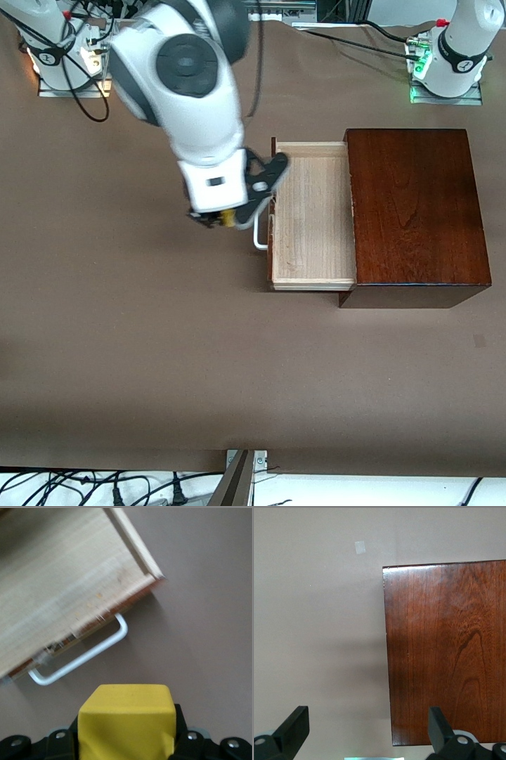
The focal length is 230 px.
Depth estimate for point (250,591), please. Measure in cm. Round it. Answer: 43
How far does the camera sit from point (164,697) in cm? Round it. Answer: 13
Which is nearer to us in this shot, the yellow block at (127,723) or point (152,670)? Answer: yellow block at (127,723)
